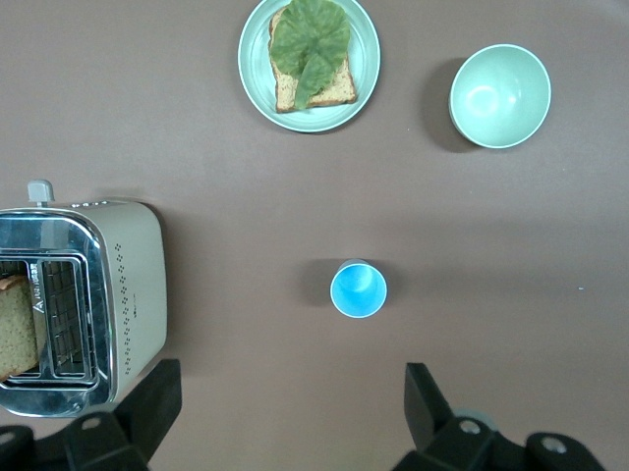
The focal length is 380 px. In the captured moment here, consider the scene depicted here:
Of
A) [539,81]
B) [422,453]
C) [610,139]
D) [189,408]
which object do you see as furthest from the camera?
[189,408]

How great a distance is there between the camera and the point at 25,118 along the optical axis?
57.3 cm

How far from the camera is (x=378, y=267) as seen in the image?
0.60 m

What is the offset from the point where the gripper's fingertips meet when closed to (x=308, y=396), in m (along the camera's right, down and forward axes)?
(-0.006, 0.202, 0.474)

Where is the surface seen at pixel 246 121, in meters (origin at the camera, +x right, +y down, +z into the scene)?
(-0.107, -0.178, 0.571)

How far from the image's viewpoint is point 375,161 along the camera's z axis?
0.58m

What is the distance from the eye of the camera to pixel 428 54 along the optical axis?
21.81 inches

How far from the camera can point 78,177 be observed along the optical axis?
1.922ft

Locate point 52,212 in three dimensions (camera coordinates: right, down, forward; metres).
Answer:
(-0.298, -0.031, 0.425)

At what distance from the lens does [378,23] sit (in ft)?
1.80

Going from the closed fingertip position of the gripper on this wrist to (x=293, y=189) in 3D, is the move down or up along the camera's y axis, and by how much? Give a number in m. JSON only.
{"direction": "up", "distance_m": 0.139}

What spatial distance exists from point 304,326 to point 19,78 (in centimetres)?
57.3

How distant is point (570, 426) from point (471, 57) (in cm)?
62.1

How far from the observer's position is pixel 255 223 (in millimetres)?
594

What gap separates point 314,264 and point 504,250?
299 millimetres

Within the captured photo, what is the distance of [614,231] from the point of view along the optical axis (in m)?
0.59

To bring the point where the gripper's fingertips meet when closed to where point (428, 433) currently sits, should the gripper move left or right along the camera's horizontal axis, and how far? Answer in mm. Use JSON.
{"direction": "right", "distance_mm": 45}

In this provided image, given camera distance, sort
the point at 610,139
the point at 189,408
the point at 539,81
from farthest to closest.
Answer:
1. the point at 189,408
2. the point at 610,139
3. the point at 539,81

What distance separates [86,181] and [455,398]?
2.269 ft

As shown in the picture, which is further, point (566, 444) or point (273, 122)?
point (273, 122)

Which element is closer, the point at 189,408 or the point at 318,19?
the point at 318,19

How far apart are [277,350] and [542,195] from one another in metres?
0.48

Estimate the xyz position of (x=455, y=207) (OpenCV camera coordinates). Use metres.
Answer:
(0.213, -0.050, 0.587)

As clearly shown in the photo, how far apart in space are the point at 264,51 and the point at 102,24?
0.24 meters

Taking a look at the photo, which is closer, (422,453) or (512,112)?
(422,453)

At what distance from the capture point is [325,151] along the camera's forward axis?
1.891ft

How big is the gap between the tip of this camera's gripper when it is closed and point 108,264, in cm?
35.5
